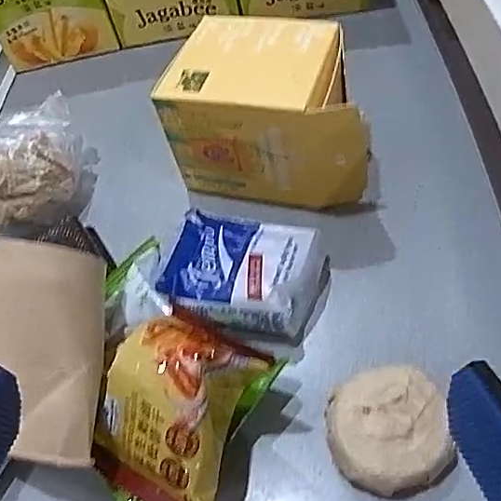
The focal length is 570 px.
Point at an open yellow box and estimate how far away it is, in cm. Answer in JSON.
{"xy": [265, 108], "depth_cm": 26.7}
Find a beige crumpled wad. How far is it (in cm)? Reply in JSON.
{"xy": [392, 427], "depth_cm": 21.0}
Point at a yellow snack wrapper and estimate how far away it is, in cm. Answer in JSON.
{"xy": [182, 413], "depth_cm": 20.0}
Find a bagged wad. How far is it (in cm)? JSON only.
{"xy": [24, 167], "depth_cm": 31.7}
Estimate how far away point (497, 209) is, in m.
0.292
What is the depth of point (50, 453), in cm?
20.2
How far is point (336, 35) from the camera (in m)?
0.291
